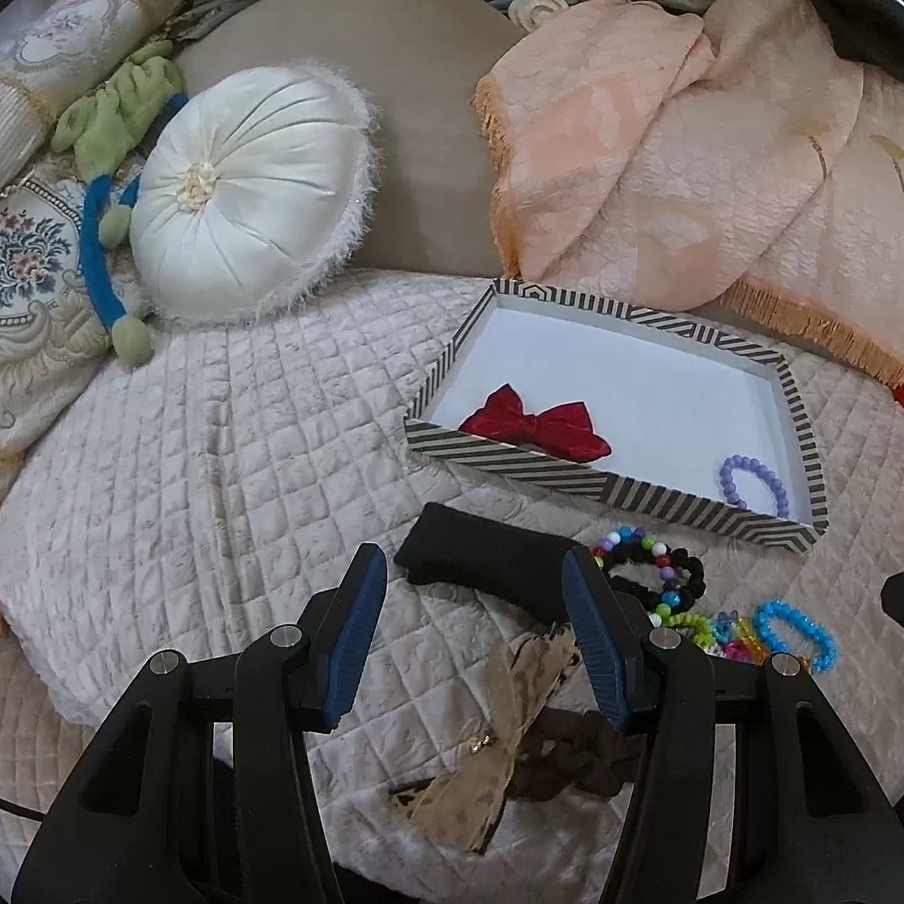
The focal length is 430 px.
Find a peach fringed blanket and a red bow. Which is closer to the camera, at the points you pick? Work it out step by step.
Peach fringed blanket: pixel (676, 161), depth ≈ 35.8 cm
Red bow: pixel (560, 431), depth ≈ 29.8 cm
Depths: 29.8 < 35.8
Closer: red bow
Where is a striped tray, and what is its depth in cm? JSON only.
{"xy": [437, 441], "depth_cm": 30.2}
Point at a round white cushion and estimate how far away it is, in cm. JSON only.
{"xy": [252, 205], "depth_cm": 37.7}
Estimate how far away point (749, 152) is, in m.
0.32
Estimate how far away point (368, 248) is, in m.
0.56
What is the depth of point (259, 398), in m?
0.37
